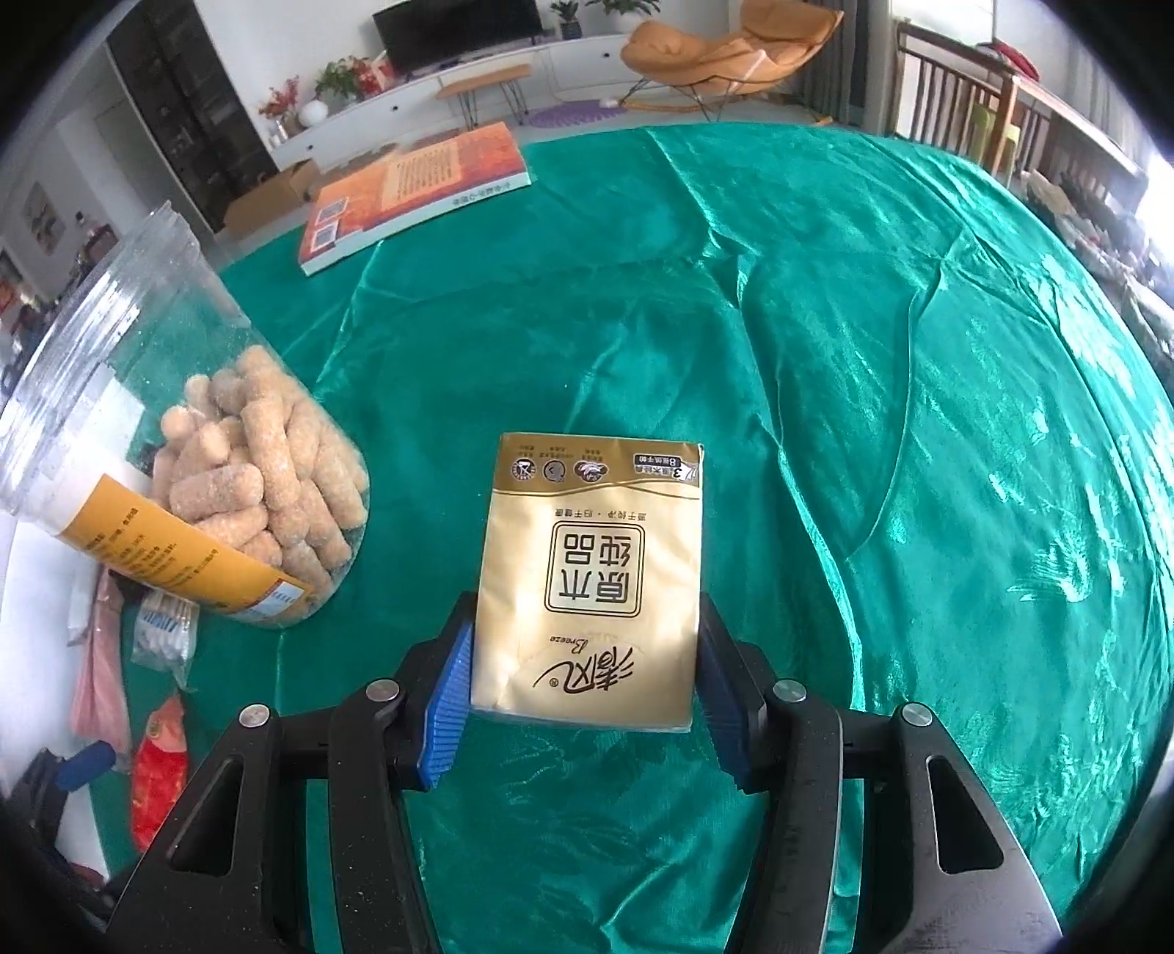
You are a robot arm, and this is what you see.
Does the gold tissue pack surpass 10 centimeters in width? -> no
